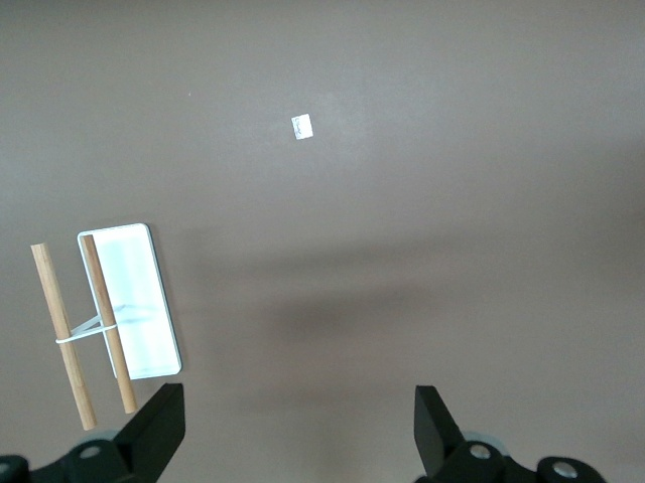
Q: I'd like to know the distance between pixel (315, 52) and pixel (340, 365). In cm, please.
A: 45.2 cm
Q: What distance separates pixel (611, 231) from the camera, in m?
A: 0.551 m
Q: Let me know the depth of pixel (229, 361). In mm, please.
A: 605 mm
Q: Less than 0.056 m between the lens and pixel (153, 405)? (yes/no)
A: no
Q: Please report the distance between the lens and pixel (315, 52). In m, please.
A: 0.520 m
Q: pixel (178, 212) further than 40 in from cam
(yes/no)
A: no
